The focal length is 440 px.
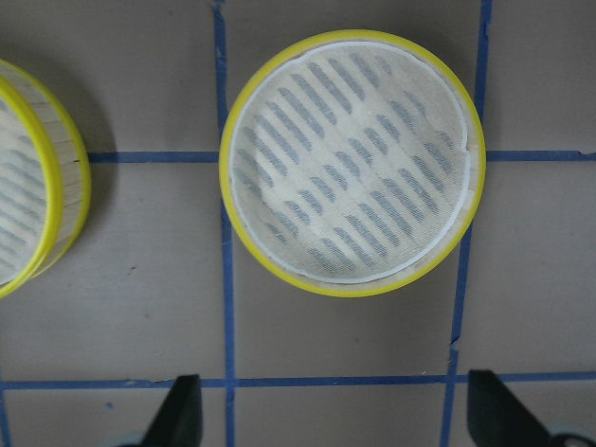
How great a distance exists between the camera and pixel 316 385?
1.551 feet

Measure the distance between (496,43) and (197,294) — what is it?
0.371 metres

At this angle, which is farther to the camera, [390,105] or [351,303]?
[351,303]

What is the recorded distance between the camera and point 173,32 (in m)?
0.391

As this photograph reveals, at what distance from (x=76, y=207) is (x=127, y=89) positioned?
0.116 metres

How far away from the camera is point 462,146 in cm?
38.8

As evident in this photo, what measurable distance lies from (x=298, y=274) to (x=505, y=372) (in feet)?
0.851

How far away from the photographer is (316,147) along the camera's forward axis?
15.67 inches

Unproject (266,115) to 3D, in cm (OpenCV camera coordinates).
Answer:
(-2.7, -9.5, 38.7)

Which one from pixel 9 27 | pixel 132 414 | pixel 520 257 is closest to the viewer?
pixel 9 27

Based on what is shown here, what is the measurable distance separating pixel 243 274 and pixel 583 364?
14.91 inches

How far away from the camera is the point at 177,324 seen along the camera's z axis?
453 mm

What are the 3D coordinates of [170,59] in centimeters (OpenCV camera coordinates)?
(-11.5, -14.8, 39.5)

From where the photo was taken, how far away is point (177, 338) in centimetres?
45.6

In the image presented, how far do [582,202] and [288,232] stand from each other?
0.958 ft

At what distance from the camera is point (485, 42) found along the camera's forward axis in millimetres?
399

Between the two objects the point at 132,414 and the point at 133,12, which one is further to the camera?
the point at 132,414

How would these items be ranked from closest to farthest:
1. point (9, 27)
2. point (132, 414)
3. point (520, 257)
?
1. point (9, 27)
2. point (520, 257)
3. point (132, 414)

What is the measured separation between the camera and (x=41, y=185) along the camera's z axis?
38.6cm

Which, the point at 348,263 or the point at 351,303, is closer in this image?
the point at 348,263

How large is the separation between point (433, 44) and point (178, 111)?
24.1 cm

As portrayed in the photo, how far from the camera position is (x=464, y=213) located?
0.390m

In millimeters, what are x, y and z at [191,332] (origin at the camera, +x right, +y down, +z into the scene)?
(-110, 113, 455)
